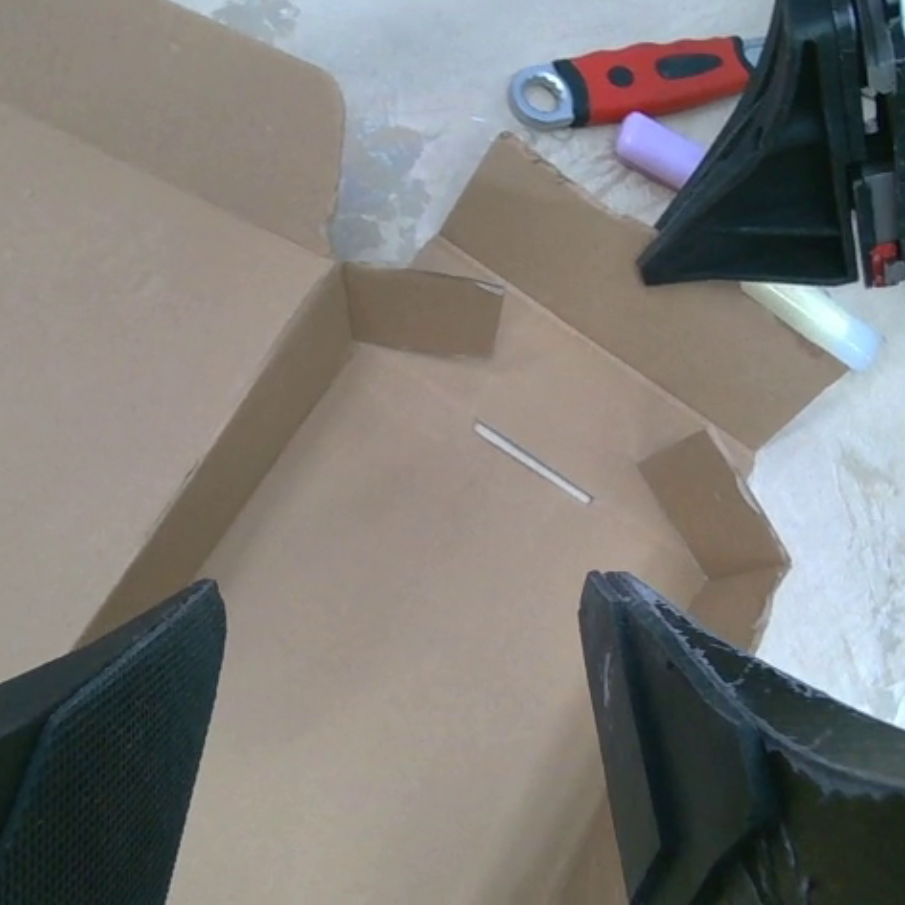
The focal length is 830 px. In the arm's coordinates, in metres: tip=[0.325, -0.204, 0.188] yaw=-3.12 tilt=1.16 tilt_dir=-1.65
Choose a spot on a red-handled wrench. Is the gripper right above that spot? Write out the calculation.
Red-handled wrench: pixel (652, 79)
Where the gripper would land: (328, 654)
Error right in the picture ≈ 0.141 m
Error up in the picture ≈ 0.275 m
Picture right, in the arm's axes = (cos(yaw), sin(yaw)) = (cos(-3.12), sin(-3.12)) = (-1.000, -0.022)
Picture up, in the arm's axes = (-sin(yaw), cos(yaw)) = (0.022, -1.000)
Move = error right × picture right + error up × picture up = 0.141 × (-1.000, -0.022) + 0.275 × (0.022, -1.000) = (-0.135, -0.278) m
Goal = tip + move = (0.325, -0.204) + (-0.135, -0.278) = (0.190, -0.482) m
Distance to move = √((-0.135)² + (-0.278)²) = 0.309 m
Lined up (within 0.02 m)? 0.309 ≥ 0.02, so no
